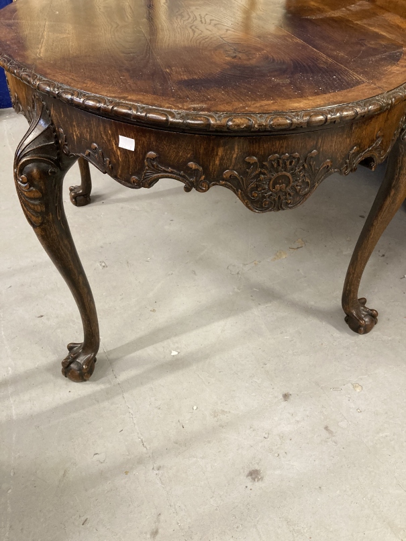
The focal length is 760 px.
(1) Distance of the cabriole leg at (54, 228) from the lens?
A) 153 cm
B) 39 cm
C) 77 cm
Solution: A)
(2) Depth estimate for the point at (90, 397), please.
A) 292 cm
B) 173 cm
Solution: B)
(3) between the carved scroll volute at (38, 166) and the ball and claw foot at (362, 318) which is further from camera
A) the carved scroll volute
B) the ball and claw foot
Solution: B)
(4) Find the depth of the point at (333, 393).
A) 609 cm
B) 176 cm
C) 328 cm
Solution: B)
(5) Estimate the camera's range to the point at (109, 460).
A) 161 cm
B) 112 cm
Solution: A)
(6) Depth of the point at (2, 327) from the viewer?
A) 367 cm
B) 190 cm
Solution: B)
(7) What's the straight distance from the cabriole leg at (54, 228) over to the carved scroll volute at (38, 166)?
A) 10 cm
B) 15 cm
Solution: B)
